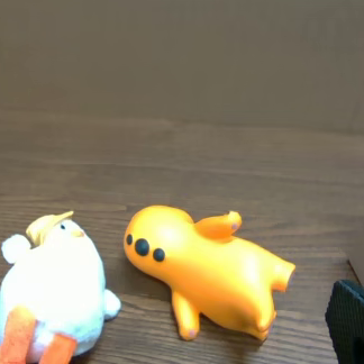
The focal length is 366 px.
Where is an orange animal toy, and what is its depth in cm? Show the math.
Location: (213, 269)
Opposite edges: (138, 269), (289, 282)
Apparent span = sqrt((289 - 138)**2 + (282 - 269)**2) = 152 px
Physical span ~ 11.5 cm
Depth = focal length * physical span / apparent span = 366 * 11.5 / 152 = 27.7 cm
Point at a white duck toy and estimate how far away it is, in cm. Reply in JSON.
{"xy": [56, 290], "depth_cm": 23.1}
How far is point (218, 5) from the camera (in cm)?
52.5
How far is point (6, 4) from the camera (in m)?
0.567
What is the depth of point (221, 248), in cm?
26.9
